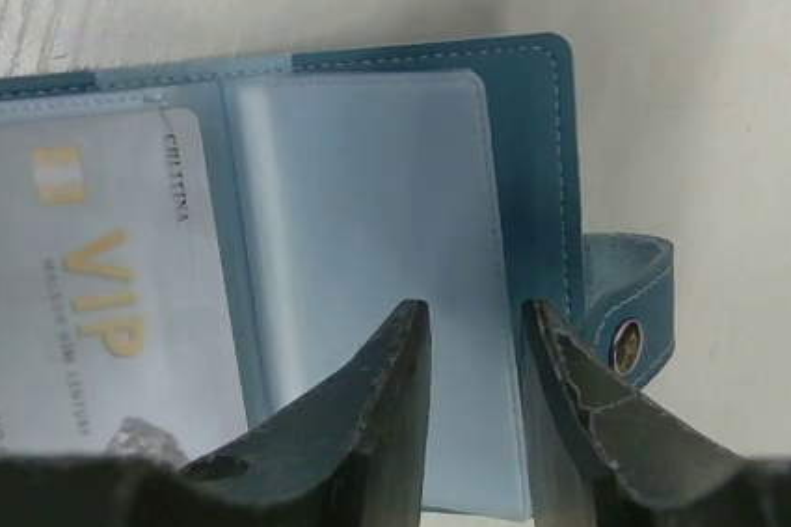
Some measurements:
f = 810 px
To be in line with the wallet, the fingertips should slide 6.8 centimeters left.
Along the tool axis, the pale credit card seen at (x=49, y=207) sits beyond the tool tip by 2.0 centimeters.
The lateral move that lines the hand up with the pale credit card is 8.3 centimeters left.
